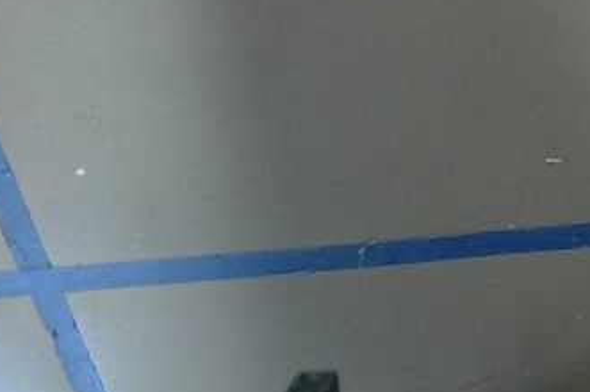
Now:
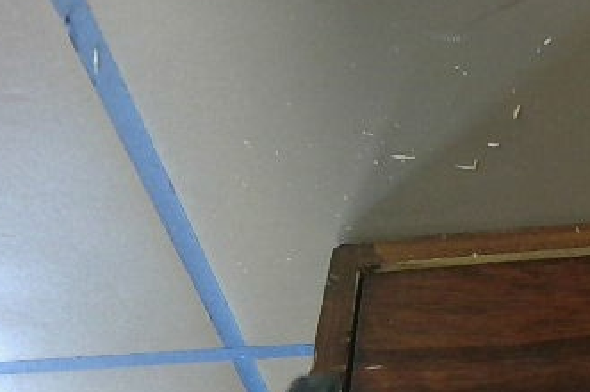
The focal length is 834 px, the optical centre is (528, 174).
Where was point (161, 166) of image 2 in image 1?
out of view
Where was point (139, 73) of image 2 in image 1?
out of view
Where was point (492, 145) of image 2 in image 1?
out of view
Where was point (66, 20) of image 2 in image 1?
out of view
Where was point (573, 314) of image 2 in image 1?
out of view
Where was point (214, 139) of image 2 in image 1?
out of view
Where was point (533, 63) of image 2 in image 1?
out of view
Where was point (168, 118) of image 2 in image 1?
out of view
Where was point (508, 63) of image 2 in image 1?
out of view
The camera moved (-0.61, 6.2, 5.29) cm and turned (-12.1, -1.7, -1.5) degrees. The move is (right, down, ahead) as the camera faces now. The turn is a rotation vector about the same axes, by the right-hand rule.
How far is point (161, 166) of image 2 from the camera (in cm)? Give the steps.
Match in image 1: out of view, so can't triangulate
Depth ≈ 29.3 cm
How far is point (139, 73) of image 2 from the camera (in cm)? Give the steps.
Match in image 1: out of view, so can't triangulate
Depth ≈ 26.4 cm
